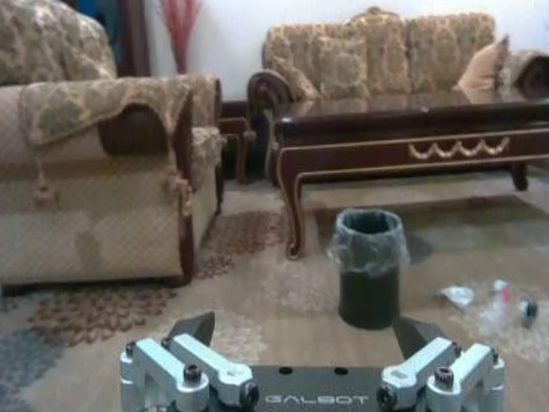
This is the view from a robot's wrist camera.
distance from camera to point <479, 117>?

1.6 m

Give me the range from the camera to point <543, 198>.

2.2 m

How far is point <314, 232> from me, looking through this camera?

2.0 m

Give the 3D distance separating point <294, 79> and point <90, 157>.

1.7 m

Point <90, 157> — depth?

1.4 m

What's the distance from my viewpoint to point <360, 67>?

3.1 m

